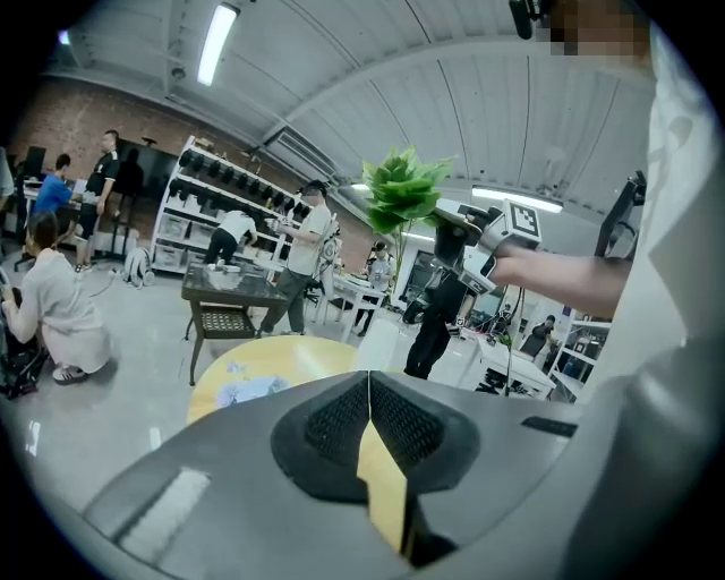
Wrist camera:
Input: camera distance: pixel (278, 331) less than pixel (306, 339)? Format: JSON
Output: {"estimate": false}
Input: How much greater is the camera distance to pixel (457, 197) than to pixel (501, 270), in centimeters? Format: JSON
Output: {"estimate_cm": 253.8}
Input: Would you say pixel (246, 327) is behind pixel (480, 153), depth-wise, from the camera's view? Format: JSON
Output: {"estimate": false}
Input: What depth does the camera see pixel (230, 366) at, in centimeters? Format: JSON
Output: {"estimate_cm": 23.7}
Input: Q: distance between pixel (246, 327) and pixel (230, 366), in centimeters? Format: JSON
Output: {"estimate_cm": 108.7}
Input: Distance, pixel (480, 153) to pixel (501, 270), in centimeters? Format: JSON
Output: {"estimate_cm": 245.4}
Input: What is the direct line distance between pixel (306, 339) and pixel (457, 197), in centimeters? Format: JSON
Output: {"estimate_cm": 345.6}
